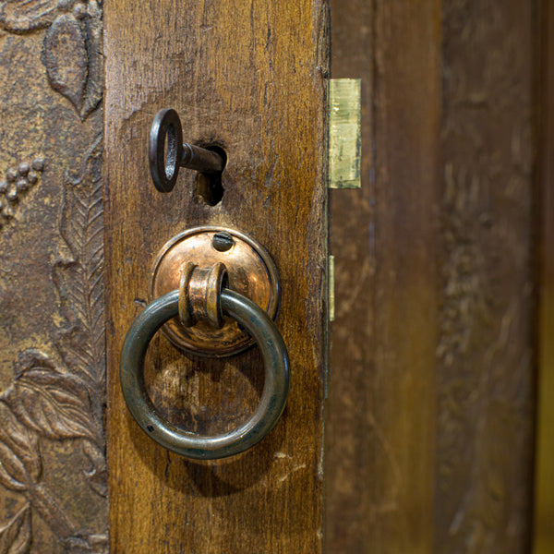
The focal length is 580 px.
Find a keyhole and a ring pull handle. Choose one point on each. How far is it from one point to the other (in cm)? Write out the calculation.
Keyhole: pixel (211, 181), depth ≈ 18.1 cm
Ring pull handle: pixel (192, 310), depth ≈ 15.9 cm
Offset across the image ≈ 3.9 cm
Depth offset = 18.1 − 15.9 = 2.2 cm
Straight-line distance = √(offset across the image² + depth offset²) = √(3.9² + 2.2²) = 4.5 cm
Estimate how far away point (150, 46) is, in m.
0.177
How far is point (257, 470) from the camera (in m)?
0.180
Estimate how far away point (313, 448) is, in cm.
17.8
